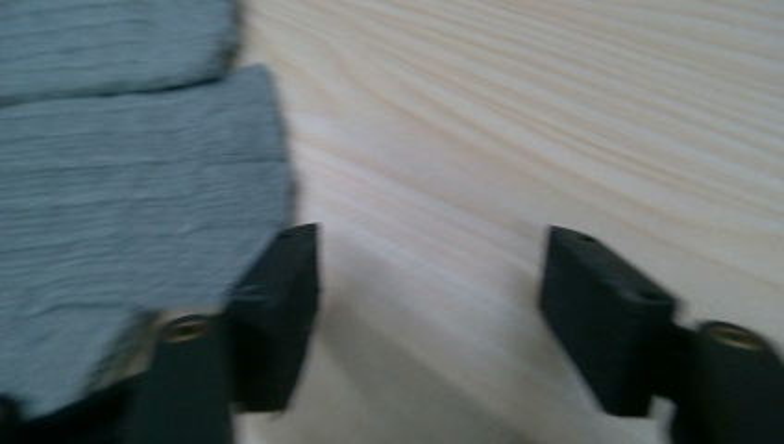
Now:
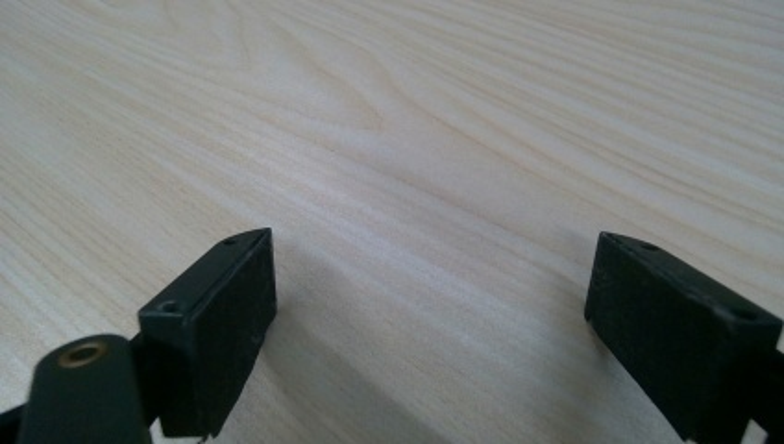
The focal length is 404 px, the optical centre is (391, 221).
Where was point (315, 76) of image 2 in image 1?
[275, 67]
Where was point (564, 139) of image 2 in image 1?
[508, 117]
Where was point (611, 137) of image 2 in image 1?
[552, 113]
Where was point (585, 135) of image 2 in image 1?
[528, 113]
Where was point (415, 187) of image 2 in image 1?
[365, 167]
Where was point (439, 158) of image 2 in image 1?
[389, 139]
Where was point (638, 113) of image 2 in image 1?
[580, 89]
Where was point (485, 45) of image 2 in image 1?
[437, 30]
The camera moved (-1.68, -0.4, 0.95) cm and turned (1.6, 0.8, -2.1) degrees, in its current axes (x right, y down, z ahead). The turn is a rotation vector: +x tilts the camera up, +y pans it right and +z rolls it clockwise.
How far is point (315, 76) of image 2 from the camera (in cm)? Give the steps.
Same point in image 1: (275, 67)
Lens distortion: small
Without the rotation = (275, 67) rotated by (-1.6, -0.8, 2.1) degrees = (276, 75)
Disparity in x = 276 - 315 = -39 px
Pixels from centre = 276 - 391 = -115 px
Depth = (focal length * move right - pixels from centre * move ahead) / disparity = (404 * (-1.68) - (-115) * 0.95) / (-39) = (-678.72 - (-109.25)) / (-39) = -569.47 / (-39) = 14.6 cm
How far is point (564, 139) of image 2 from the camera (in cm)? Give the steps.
Same point in image 1: (508, 117)
Lens distortion: small
Without the rotation = (508, 117) rotated by (-1.6, -0.8, 2.1) degrees = (505, 134)
Disparity in x = 505 - 564 = -59 px
Pixels from centre = 505 - 391 = 114 px
Depth = (focal length * move right - pixels from centre * move ahead) / disparity = (404 * (-1.68) - 114 * 0.95) / (-59) = (-678.72 - 108.3) / (-59) = -787.02 / (-59) = 13.3 cm
